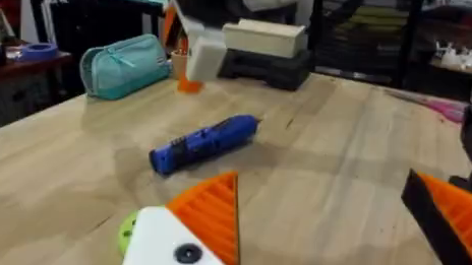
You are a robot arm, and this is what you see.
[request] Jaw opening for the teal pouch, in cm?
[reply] 10.8
